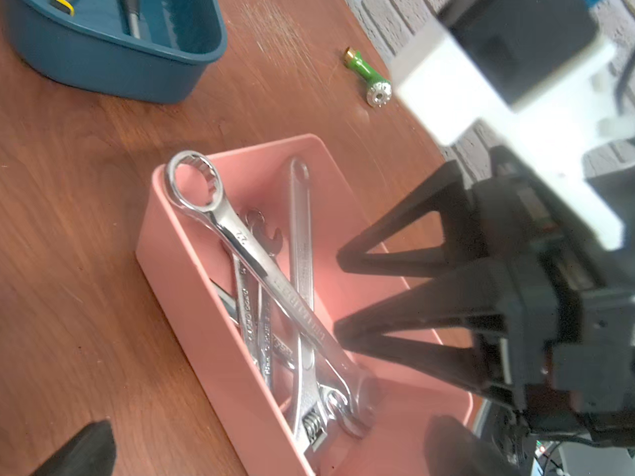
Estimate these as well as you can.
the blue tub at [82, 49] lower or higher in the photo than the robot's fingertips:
higher
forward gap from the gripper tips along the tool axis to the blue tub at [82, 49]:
20 centimetres
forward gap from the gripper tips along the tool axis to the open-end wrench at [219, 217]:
12 centimetres
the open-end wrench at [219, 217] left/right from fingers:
3 centimetres left
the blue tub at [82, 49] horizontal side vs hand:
left
